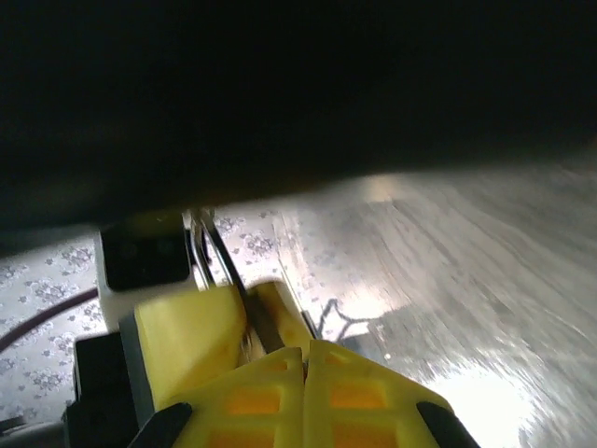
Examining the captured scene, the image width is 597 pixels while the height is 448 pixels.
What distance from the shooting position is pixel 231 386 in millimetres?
71

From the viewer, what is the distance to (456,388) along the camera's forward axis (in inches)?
4.62

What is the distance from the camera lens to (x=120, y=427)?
14.3cm

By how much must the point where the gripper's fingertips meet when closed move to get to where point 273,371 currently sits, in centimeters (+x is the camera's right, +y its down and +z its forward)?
(-0.6, -0.5, -1.8)

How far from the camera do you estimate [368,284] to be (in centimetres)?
18.6

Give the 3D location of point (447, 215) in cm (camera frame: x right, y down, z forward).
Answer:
(4.1, -0.3, 10.1)

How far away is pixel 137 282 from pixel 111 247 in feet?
0.07

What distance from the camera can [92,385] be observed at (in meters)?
0.15

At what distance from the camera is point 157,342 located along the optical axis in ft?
0.36

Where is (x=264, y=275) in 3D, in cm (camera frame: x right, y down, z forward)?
(-7.0, 10.2, 72.5)

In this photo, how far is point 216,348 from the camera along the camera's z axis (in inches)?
4.16

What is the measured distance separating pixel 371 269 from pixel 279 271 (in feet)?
1.84

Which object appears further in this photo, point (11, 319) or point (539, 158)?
point (11, 319)

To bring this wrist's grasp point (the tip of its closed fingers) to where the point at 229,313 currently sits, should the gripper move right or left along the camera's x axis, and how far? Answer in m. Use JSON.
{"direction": "left", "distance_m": 0.022}

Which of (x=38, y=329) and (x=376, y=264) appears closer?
(x=376, y=264)

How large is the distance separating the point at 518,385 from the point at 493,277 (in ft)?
0.09

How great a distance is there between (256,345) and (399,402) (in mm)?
57

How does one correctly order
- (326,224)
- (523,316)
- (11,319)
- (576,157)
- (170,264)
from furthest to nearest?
1. (11,319)
2. (326,224)
3. (170,264)
4. (523,316)
5. (576,157)

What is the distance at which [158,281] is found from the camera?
18.5 cm

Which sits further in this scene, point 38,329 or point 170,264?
point 38,329

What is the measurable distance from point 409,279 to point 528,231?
0.215 feet

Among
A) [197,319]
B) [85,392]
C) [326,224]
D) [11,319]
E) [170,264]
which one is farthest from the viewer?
[11,319]

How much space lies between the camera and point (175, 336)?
11.0 centimetres

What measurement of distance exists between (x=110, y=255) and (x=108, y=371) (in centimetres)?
5.3

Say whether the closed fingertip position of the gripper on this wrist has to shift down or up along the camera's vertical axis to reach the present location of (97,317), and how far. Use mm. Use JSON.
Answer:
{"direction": "down", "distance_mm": 141}

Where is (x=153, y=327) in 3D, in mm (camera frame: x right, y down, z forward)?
(-46, 32, 114)

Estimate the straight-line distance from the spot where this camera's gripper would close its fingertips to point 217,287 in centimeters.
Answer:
3.6
